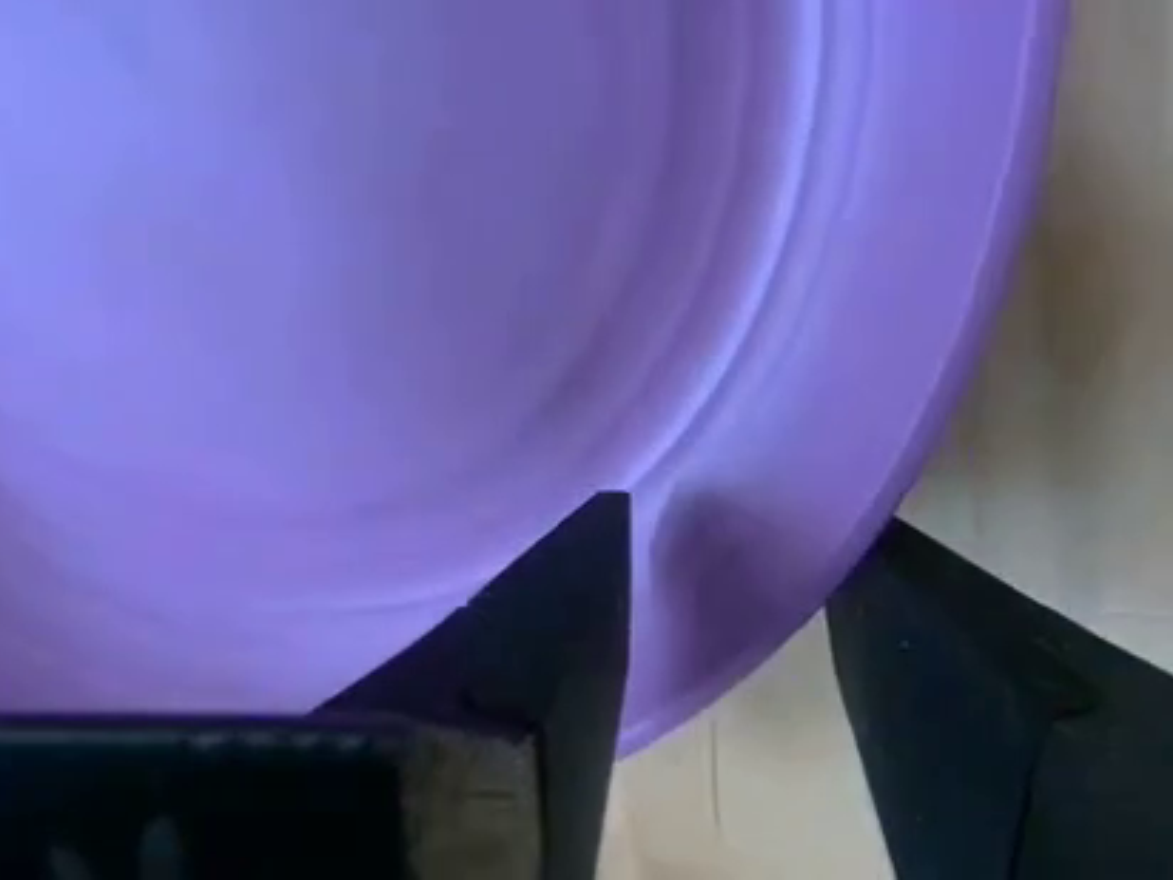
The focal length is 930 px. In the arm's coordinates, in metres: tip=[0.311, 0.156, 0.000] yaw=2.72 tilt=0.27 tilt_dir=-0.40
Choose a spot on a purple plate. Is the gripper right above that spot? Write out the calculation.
Purple plate: pixel (308, 226)
Where the gripper would land: (740, 536)
Gap right in the image ≈ -0.054 m
Gap up in the image ≈ 0.034 m
Image right, in the arm's axes = (cos(yaw), sin(yaw)) = (cos(2.72), sin(2.72)) = (-0.912, 0.409)
Image up, in the arm's axes = (-sin(yaw), cos(yaw)) = (-0.409, -0.912)
Move = gap right × image right + gap up × image up = -0.054 × (-0.912, 0.409) + 0.034 × (-0.409, -0.912) = (0.035, -0.053) m
New position = tip + move = (0.311, 0.156) + (0.035, -0.053) = (0.346, 0.103) m
Distance to move = √(0.035² + (-0.053)²) = 0.064 m
Lined up (within 0.02 m)? 0.064 ≥ 0.02, so no
